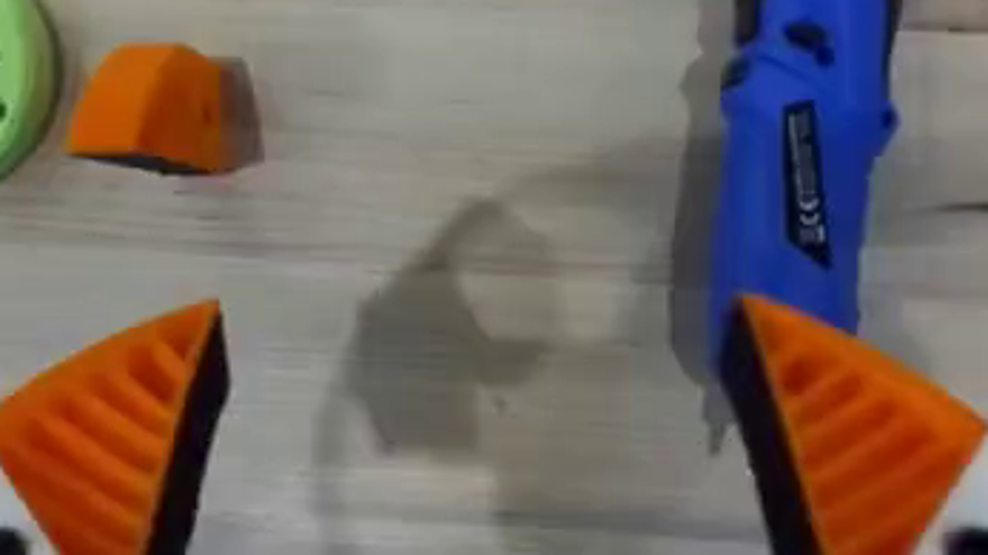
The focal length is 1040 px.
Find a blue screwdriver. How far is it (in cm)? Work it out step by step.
Position in the image: (810, 95)
Opposite edges: (728, 64), (890, 75)
Size in the image = sqrt((890 - 728)^2 + (75 - 64)^2) = 162 px
Actual size ≈ 4.9 cm
Depth = focal length * actual size / size in the image = 1040 * 4.9 / 162 = 31.5 cm
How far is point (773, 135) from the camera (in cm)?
32.0
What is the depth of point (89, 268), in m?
0.376
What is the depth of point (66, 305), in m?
0.377
